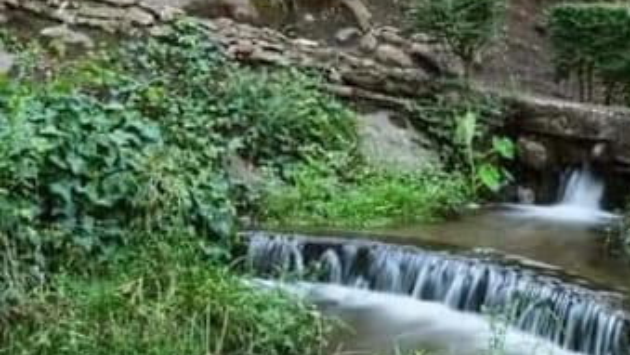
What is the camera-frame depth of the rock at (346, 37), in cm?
964.8
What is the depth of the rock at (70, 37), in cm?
794.5
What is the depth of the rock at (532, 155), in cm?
882.8
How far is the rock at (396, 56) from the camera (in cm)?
903.1
